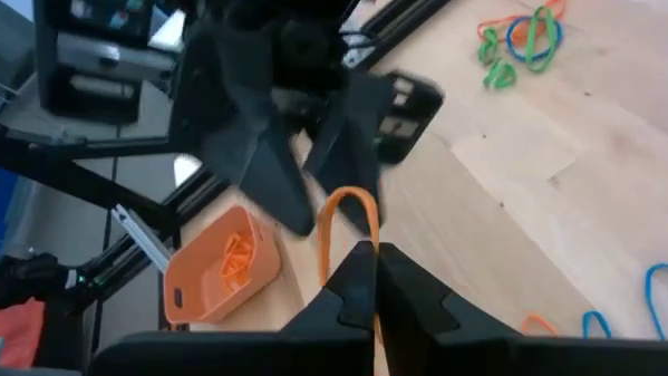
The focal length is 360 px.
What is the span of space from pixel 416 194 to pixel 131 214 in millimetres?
435

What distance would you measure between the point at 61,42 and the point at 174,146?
0.165 ft

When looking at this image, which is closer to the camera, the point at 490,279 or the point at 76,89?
the point at 76,89

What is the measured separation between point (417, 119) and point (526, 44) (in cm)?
28.8

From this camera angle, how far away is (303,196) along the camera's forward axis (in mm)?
118

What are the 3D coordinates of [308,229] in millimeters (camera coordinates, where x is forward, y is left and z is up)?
(117, 8, -13)

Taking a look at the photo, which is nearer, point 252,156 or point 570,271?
point 252,156

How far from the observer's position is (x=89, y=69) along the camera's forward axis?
0.14 metres

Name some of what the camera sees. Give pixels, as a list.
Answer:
- orange rubber band (373, 213)

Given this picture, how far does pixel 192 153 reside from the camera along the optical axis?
0.508 ft

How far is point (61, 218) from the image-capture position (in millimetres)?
3040

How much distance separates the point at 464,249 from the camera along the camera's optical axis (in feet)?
1.13

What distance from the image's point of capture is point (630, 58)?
338mm

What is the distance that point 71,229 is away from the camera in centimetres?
283.3

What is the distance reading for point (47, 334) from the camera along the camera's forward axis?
6.375 ft

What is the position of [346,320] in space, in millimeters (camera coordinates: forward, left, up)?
(61, -2, -22)

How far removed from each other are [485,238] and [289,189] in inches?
10.76

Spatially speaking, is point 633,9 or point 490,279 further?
point 633,9
